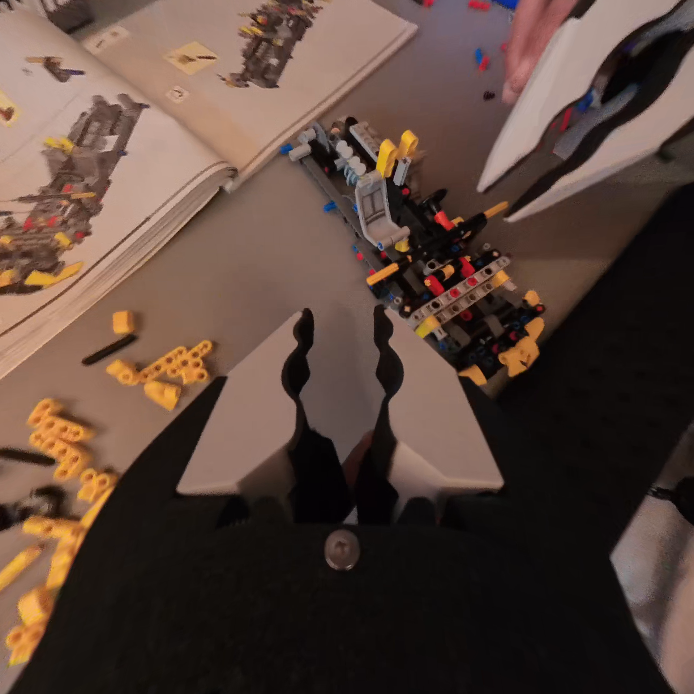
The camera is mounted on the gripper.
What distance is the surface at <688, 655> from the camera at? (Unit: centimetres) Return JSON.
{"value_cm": 15.9}
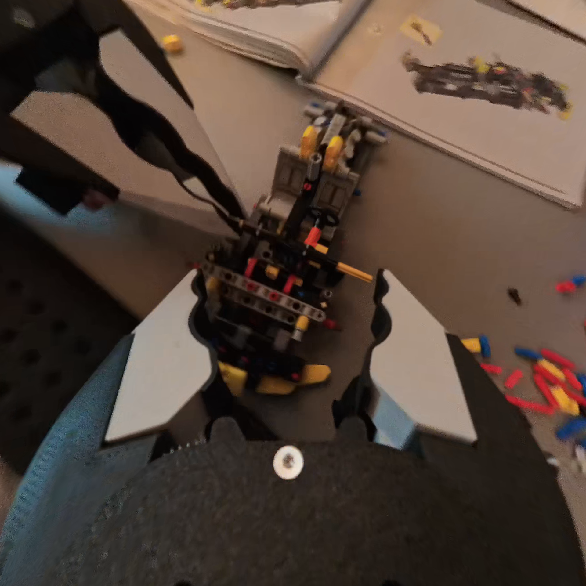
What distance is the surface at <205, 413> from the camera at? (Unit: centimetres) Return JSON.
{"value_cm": 7.0}
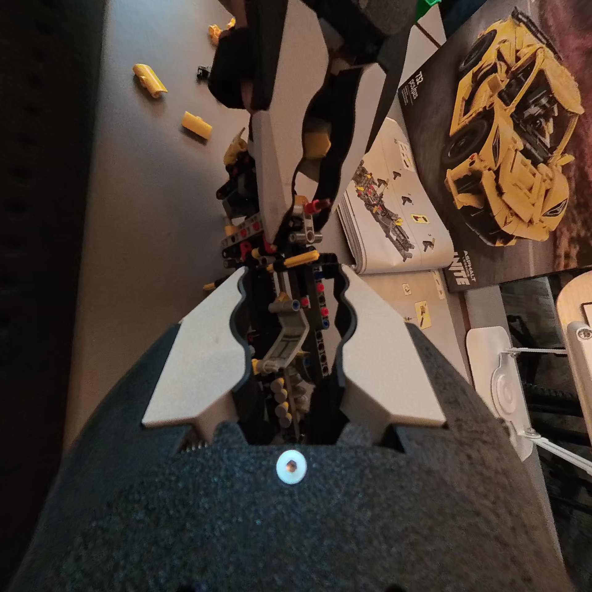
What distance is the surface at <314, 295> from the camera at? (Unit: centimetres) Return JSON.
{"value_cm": 15.7}
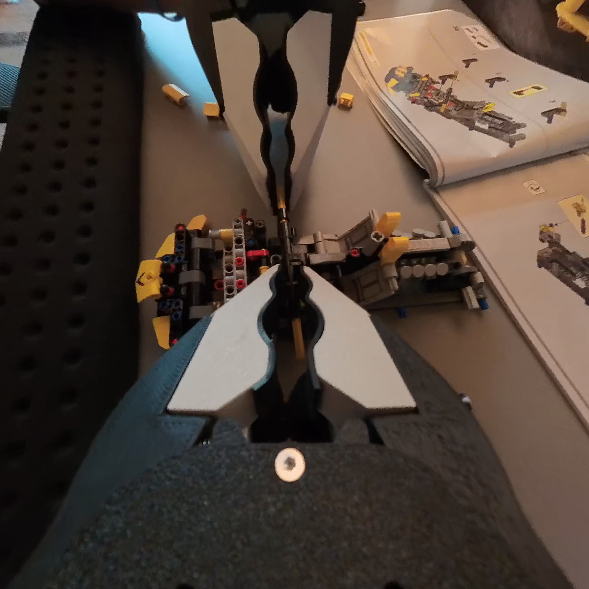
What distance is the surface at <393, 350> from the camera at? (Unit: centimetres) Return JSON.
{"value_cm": 8.1}
